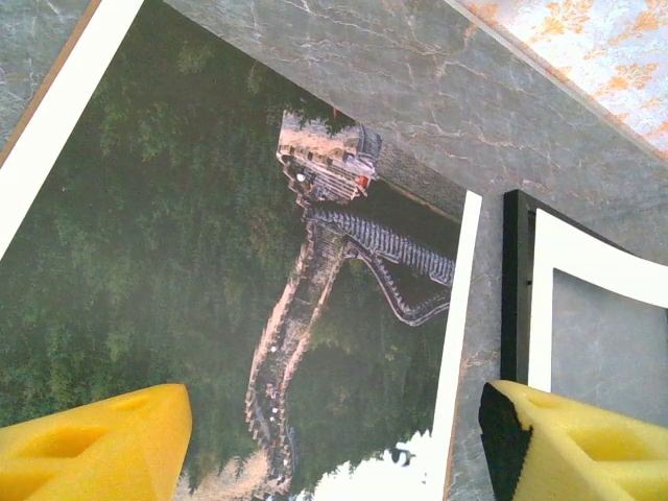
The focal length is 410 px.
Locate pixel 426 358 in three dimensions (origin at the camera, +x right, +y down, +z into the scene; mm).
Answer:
(69, 76, 290)

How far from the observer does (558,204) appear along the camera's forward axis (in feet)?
1.415

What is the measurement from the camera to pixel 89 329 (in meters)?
0.187

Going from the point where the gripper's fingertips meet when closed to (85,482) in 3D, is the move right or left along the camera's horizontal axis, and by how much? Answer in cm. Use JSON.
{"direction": "left", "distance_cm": 3.6}

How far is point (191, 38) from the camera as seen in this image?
24.2 centimetres

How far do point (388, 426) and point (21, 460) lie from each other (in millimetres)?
233

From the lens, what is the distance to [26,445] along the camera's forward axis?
67 mm

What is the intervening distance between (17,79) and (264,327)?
0.562ft

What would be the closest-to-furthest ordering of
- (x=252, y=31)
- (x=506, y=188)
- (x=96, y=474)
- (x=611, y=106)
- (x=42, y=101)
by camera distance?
1. (x=96, y=474)
2. (x=42, y=101)
3. (x=252, y=31)
4. (x=506, y=188)
5. (x=611, y=106)

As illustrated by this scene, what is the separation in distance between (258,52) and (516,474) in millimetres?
271

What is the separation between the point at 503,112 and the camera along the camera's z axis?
409 millimetres

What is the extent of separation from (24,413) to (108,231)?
8.5 centimetres

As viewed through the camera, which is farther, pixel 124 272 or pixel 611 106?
pixel 611 106

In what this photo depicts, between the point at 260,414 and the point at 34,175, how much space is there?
0.161 meters

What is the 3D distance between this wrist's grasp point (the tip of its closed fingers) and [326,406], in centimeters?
15.9

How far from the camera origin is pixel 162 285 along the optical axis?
20.7 cm

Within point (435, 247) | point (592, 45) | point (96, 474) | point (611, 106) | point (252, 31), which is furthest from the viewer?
point (611, 106)

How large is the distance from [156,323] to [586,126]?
0.537m

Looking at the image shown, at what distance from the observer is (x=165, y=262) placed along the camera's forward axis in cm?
21.0

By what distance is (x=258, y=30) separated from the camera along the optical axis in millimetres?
271

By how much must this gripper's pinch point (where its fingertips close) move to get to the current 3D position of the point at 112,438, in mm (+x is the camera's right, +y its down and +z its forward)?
(-37, -4, -26)

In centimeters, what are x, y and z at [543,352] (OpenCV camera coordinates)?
(18.5, 8.7, 35.2)

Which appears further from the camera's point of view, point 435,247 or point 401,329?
point 435,247

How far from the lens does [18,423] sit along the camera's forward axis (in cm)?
16.8

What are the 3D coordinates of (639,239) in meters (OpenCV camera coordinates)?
(0.397, -0.015, 0.519)

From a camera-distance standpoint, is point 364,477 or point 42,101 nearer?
point 42,101

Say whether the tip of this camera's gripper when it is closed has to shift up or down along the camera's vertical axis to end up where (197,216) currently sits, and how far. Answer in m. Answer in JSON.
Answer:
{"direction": "up", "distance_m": 0.054}
